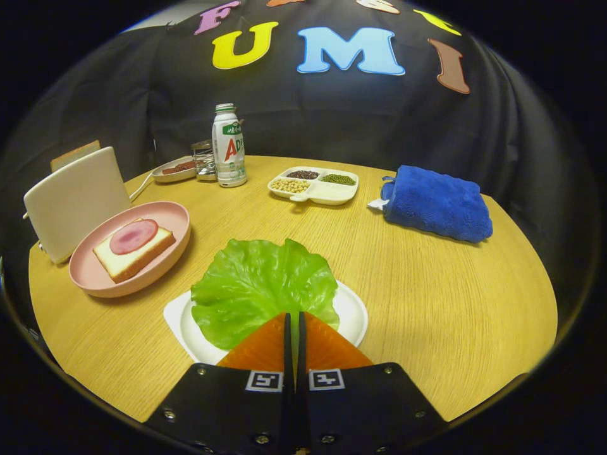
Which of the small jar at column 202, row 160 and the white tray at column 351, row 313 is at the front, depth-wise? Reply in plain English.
Weighing the small jar at column 202, row 160 against the white tray at column 351, row 313 for camera distance, the nearer is the white tray.
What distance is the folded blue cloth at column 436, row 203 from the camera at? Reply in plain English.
The z-distance from the camera to the folded blue cloth at column 436, row 203 is 0.282 meters.
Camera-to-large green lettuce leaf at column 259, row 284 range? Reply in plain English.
In this image, the depth of the large green lettuce leaf at column 259, row 284 is roughly 0.168 meters.
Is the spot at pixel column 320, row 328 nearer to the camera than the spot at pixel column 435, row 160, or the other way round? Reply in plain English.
Of the spot at pixel column 435, row 160 and the spot at pixel column 320, row 328, nearest the camera position is the spot at pixel column 320, row 328.
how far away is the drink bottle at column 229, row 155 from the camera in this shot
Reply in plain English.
Looking through the camera, the drink bottle at column 229, row 155 is about 0.371 meters away.
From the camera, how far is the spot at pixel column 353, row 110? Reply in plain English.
From where the picture was taken, the spot at pixel column 353, row 110 is about 0.552 meters away.
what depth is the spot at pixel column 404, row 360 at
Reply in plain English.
Measured from the camera, the spot at pixel column 404, row 360 is 0.130 meters away.
